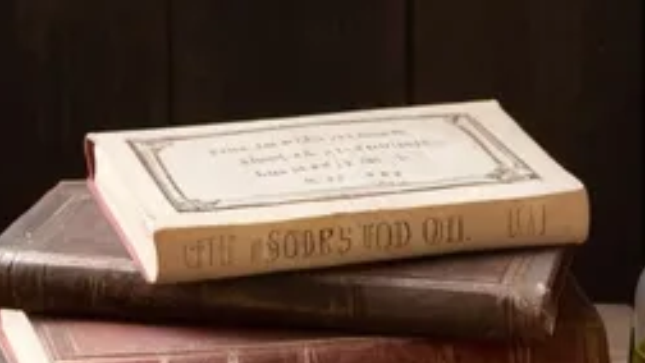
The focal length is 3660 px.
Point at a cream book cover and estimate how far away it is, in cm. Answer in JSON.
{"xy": [334, 193], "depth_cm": 169.8}
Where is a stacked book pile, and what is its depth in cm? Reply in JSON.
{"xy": [293, 343], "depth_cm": 167.5}
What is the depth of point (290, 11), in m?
2.128
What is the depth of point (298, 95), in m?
2.157
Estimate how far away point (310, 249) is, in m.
1.673
